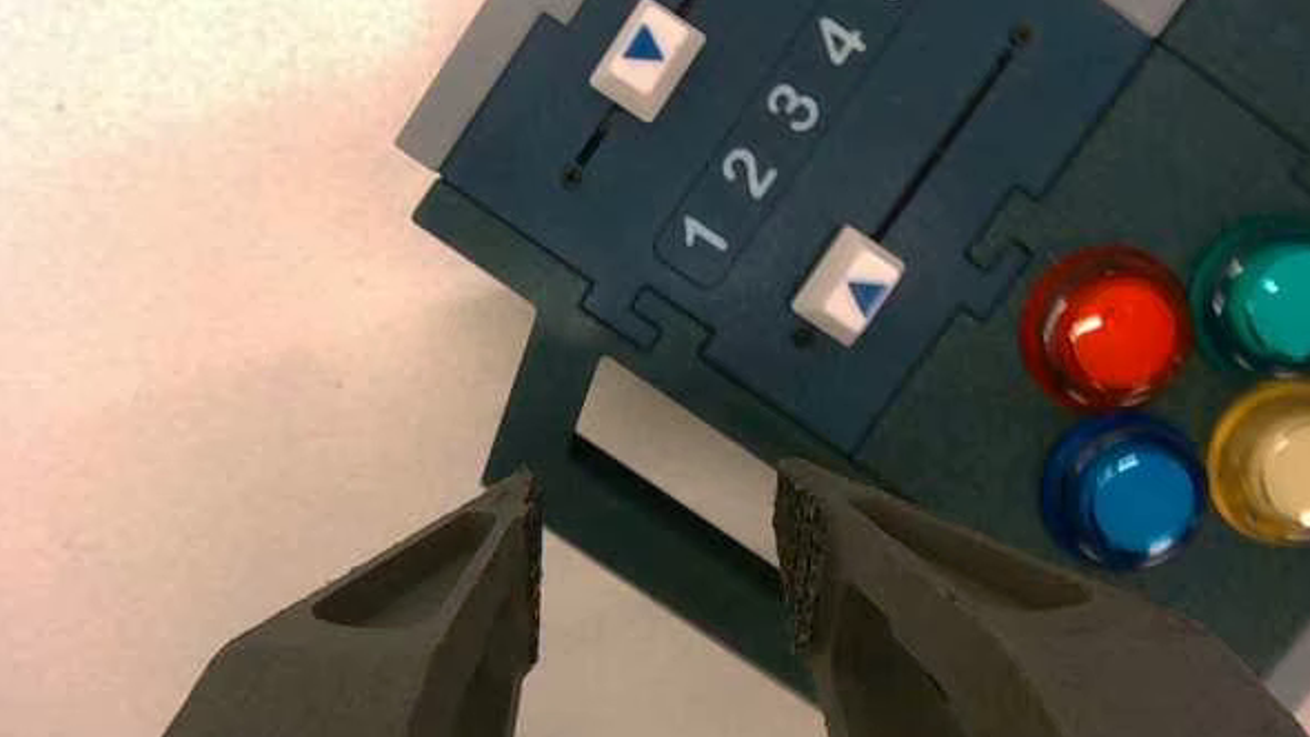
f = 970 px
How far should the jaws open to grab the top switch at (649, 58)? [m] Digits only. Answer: 0.015
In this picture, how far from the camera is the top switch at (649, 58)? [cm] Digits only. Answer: 18.9
